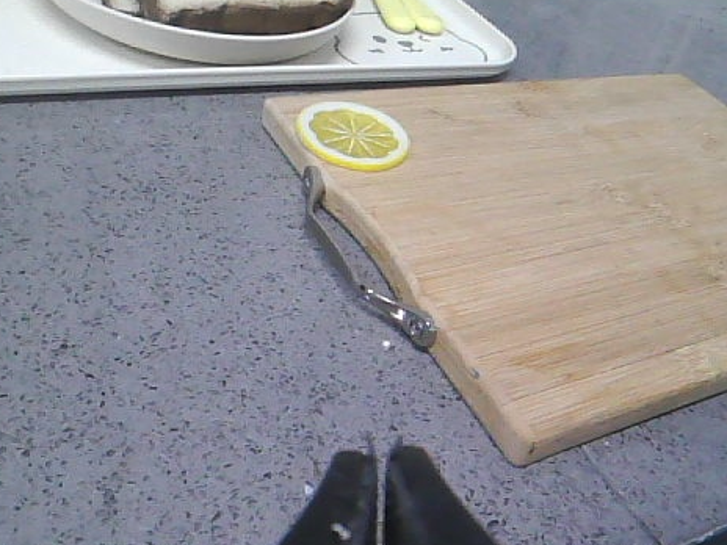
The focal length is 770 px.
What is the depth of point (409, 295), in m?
0.32
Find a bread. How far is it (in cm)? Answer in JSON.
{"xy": [237, 7], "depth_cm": 42.2}
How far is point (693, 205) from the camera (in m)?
0.42
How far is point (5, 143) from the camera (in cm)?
35.4
